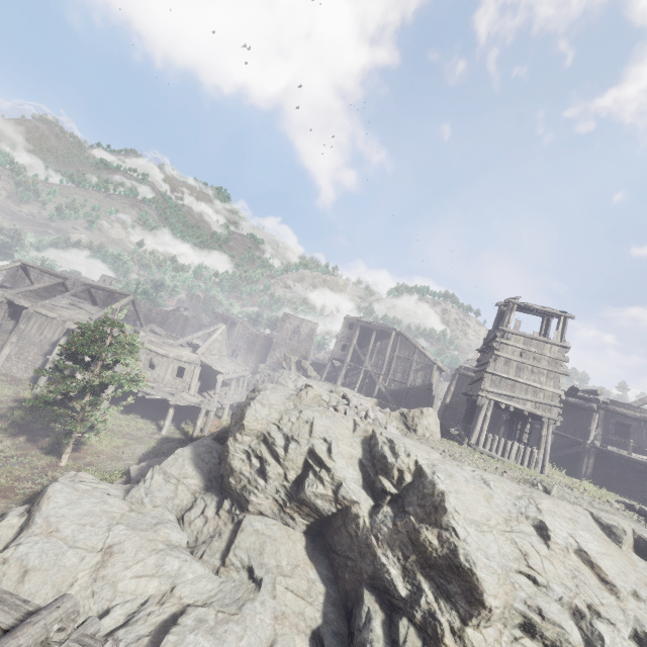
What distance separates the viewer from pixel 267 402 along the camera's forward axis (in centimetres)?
1328

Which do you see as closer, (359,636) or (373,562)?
(359,636)

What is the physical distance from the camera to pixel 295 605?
9008 millimetres

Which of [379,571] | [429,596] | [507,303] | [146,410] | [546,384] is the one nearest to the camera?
[429,596]

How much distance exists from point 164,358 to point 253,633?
21812 millimetres

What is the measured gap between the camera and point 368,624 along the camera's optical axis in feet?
26.5

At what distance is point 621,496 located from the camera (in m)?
17.7

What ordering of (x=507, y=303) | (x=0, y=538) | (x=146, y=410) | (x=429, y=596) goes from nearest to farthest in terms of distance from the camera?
(x=429, y=596) → (x=0, y=538) → (x=507, y=303) → (x=146, y=410)

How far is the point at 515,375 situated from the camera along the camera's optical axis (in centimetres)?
1692

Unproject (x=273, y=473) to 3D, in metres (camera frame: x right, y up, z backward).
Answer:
(-1.74, -5.22, -11.25)

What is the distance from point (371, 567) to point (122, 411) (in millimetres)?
22801

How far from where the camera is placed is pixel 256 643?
25.4 ft

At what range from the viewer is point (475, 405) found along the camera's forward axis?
2002 cm

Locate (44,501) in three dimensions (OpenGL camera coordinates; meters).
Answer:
(-8.99, -5.76, -10.45)

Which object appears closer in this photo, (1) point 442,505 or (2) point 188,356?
(1) point 442,505

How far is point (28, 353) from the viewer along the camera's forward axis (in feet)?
84.3

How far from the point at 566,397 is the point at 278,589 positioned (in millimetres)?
20757

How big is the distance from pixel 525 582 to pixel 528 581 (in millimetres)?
126

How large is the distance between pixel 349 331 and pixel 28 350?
30.5 meters

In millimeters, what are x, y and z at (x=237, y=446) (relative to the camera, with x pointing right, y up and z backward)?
(-3248, -4616, -12156)

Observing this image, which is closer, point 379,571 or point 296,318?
point 379,571

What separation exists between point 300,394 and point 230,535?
547 centimetres

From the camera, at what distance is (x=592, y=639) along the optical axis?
762cm
